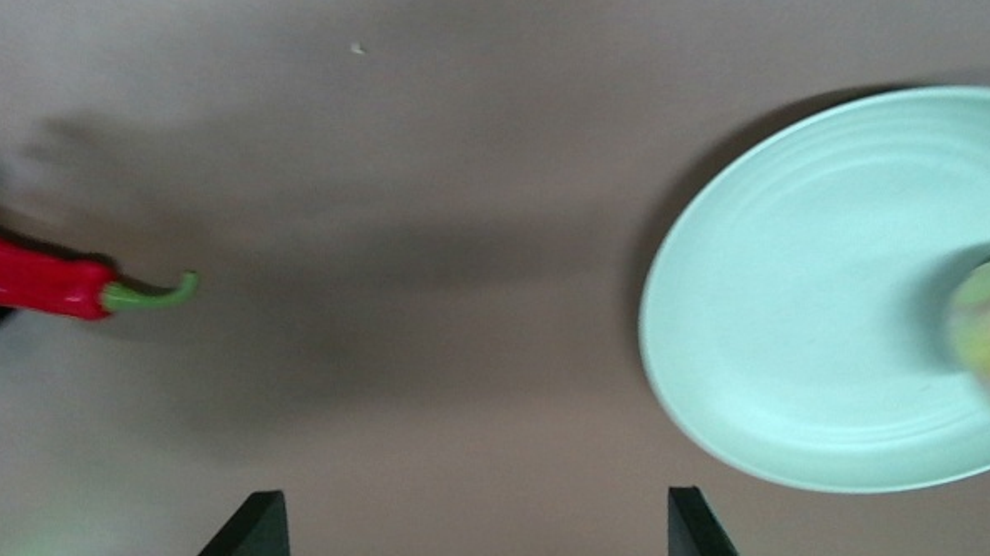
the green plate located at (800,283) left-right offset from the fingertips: right: 0.15 m
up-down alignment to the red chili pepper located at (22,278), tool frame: up: 0.03 m
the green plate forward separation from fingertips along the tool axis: 0.15 m
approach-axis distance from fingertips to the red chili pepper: 0.19 m
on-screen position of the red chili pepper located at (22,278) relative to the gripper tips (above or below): above
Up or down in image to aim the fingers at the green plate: up
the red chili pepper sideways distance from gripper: left: 0.26 m
